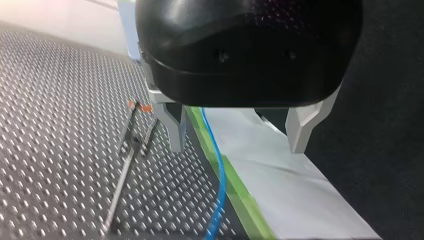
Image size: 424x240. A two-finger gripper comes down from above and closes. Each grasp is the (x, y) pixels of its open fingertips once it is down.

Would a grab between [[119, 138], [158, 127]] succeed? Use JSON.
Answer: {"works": true}

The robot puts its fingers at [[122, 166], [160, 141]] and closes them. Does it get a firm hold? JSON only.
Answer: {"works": false, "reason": "misses"}

